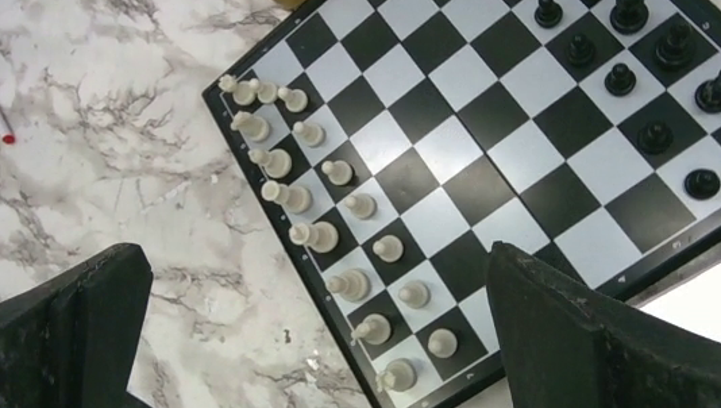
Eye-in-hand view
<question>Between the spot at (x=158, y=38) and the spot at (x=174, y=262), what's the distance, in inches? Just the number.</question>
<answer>7.6</answer>
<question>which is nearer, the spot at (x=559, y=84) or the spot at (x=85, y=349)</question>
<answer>spot at (x=85, y=349)</answer>
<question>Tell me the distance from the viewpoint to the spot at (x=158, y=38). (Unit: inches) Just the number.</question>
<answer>19.3</answer>
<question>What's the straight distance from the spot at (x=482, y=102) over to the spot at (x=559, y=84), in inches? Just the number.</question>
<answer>1.7</answer>
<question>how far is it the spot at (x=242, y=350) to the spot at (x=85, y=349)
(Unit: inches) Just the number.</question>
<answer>12.4</answer>
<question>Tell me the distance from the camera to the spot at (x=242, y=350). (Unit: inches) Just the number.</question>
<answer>16.3</answer>
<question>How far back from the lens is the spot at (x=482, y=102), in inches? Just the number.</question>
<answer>14.0</answer>
